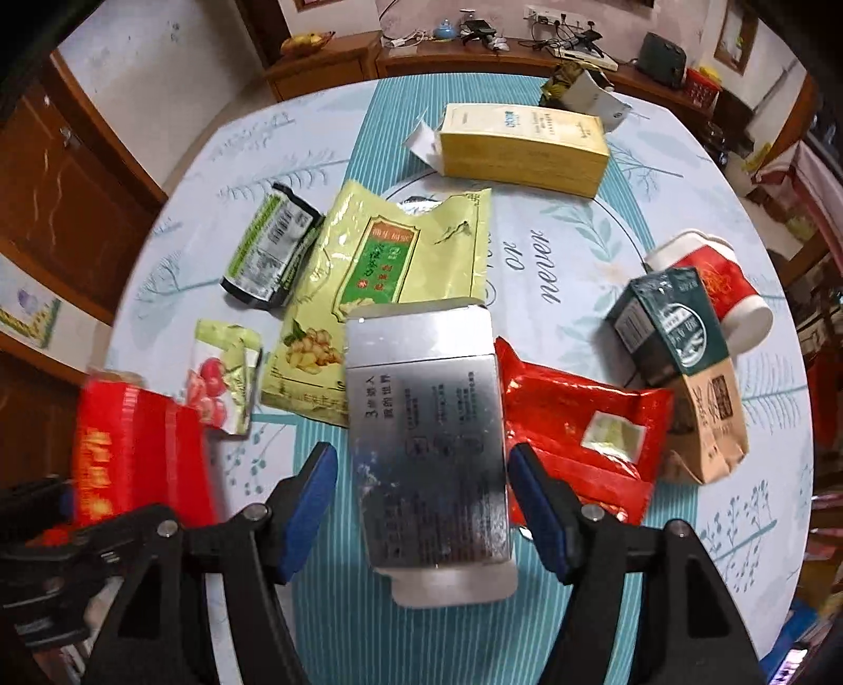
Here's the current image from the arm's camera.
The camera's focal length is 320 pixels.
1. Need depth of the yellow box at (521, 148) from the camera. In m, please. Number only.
0.165
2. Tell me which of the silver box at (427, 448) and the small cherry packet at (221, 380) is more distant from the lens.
small cherry packet
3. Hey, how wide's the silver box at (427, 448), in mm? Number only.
58
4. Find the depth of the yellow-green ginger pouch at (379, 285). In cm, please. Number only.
15.6
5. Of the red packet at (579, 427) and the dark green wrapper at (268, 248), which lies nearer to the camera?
red packet
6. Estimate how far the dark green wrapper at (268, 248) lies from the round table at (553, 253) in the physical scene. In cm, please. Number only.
17.5
